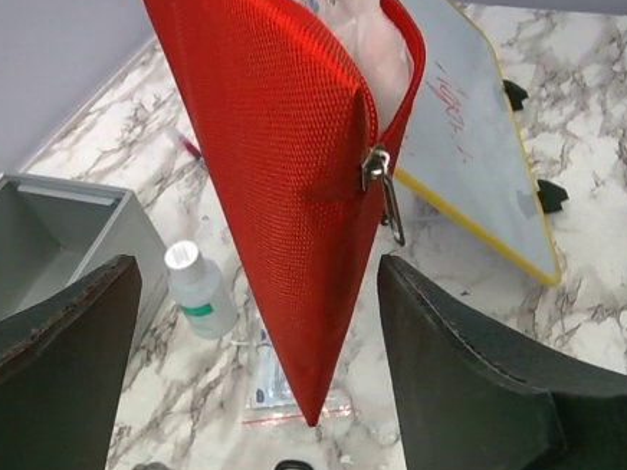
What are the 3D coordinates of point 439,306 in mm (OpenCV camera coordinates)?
(24, 13, 109)

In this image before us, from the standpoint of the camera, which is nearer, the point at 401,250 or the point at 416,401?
the point at 416,401

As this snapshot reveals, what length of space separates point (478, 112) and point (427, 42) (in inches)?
3.12

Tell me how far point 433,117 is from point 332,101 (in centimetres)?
34.2

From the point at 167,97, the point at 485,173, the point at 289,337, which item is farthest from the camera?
the point at 167,97

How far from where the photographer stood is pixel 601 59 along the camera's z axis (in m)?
0.66

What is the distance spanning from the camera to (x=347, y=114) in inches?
4.58

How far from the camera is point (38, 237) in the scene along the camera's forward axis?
0.58 metres

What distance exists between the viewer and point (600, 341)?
45.6cm

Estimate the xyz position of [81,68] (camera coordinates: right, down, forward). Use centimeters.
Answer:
(-33.4, -23.9, 77.7)

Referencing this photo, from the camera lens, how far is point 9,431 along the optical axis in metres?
0.08

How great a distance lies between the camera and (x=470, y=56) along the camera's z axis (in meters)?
0.58

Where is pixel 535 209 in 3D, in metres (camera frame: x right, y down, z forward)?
(0.194, -0.023, 0.503)

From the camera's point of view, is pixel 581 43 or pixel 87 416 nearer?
pixel 87 416

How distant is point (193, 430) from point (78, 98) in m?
0.54

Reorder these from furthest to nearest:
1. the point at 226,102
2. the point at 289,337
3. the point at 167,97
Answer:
the point at 167,97 → the point at 289,337 → the point at 226,102

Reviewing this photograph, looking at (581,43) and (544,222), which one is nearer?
(544,222)

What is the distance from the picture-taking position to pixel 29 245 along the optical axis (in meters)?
0.57

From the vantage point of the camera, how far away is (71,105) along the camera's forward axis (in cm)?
77.9

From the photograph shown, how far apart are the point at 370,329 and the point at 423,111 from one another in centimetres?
19.0

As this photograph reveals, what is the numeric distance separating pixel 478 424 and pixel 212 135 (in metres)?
0.11

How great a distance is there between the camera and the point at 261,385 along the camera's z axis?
0.47m

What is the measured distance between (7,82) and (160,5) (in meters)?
0.62
